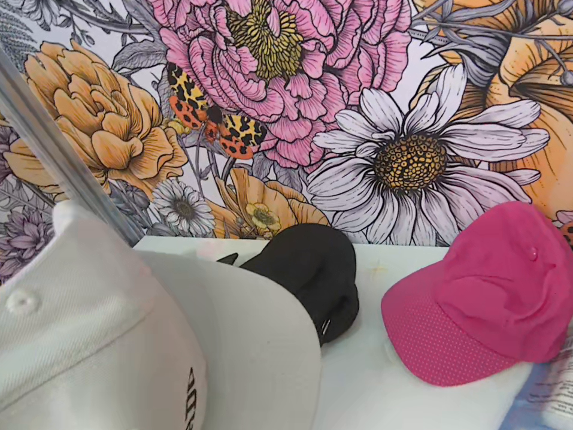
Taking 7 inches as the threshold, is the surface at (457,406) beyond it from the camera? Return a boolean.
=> true
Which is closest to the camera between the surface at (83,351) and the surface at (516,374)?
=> Of the surface at (83,351) and the surface at (516,374), the shallower in depth is the surface at (83,351).
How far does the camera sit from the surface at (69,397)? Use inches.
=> The surface at (69,397) appears at a camera distance of 6.6 inches.
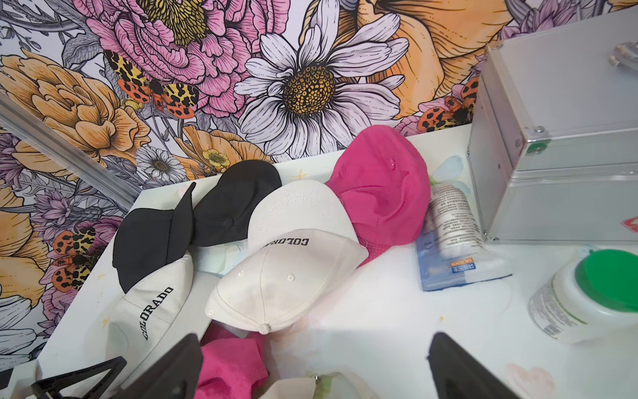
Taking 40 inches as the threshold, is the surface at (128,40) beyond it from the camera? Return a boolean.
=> false
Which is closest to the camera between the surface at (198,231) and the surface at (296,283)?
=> Of the surface at (198,231) and the surface at (296,283), the shallower in depth is the surface at (296,283).
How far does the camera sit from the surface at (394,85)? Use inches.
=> The surface at (394,85) appears at a camera distance of 16.0 inches.
